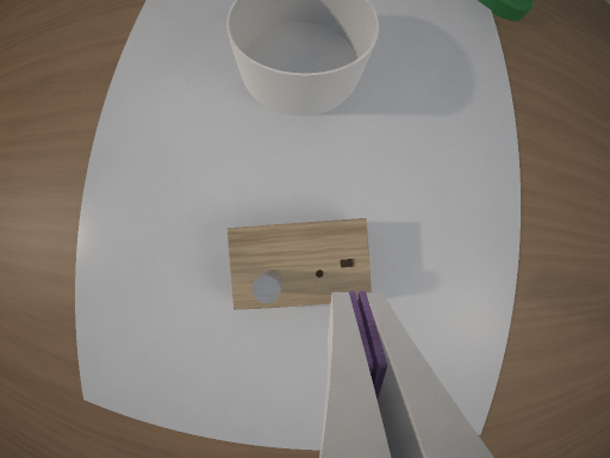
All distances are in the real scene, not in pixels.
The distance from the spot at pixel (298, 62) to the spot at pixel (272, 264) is 13 cm.
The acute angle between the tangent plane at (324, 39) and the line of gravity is 90 deg.
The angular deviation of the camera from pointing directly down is 4 deg.
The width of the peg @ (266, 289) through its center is 1 cm.
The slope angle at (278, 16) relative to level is 88 deg.
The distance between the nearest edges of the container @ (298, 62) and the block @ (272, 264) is 7 cm.
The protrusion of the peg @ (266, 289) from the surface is 3 cm.
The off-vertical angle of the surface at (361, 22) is 1 deg.
